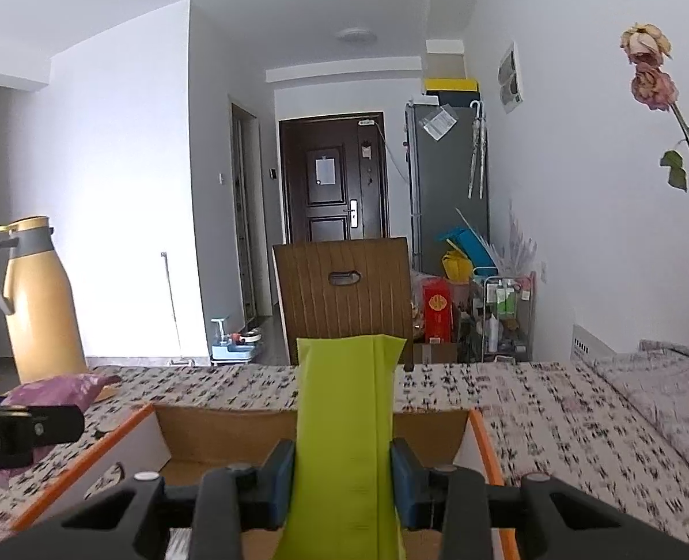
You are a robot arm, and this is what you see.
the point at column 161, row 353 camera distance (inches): 114.2
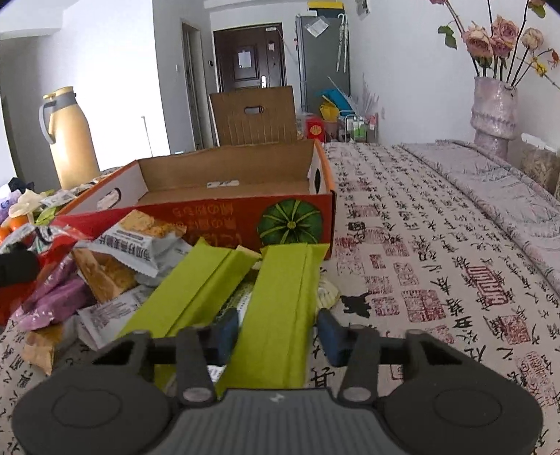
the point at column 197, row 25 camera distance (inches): 124.1
